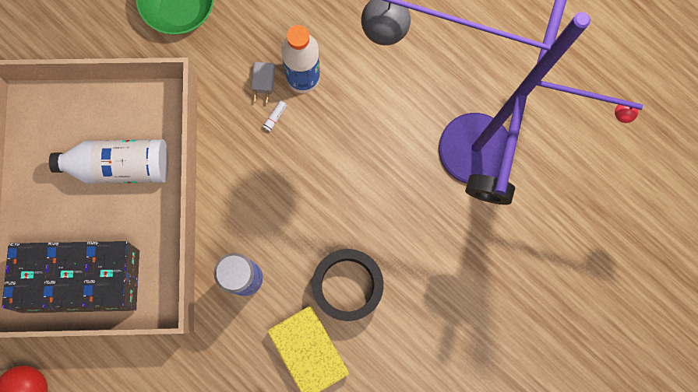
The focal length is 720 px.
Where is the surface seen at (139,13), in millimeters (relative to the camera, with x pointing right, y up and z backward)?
(-322, 281, -1112)

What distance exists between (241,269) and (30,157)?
1.339ft

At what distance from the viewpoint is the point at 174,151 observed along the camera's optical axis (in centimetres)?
111.3

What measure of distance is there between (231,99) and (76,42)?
26.3 cm

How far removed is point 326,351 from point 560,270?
14.79 inches

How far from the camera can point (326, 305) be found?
103.3 centimetres

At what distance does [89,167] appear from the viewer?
3.424 feet

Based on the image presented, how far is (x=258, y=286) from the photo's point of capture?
1050 mm

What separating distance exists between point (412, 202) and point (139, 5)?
521mm

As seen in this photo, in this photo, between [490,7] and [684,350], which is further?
[490,7]

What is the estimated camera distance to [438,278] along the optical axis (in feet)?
3.58

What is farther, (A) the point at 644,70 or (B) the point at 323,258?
(A) the point at 644,70

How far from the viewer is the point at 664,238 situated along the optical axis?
43.66 inches

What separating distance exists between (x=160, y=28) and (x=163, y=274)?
383 mm

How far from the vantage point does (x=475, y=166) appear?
1107 millimetres

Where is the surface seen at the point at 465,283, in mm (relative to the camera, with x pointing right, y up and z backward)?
(176, -132, -1091)

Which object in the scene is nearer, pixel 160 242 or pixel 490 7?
pixel 160 242

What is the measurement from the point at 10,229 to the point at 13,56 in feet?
0.91

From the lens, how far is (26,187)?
1.10 metres

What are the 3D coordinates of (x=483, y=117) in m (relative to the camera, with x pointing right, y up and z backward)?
(0.209, 0.122, -1.121)

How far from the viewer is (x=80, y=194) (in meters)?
1.10
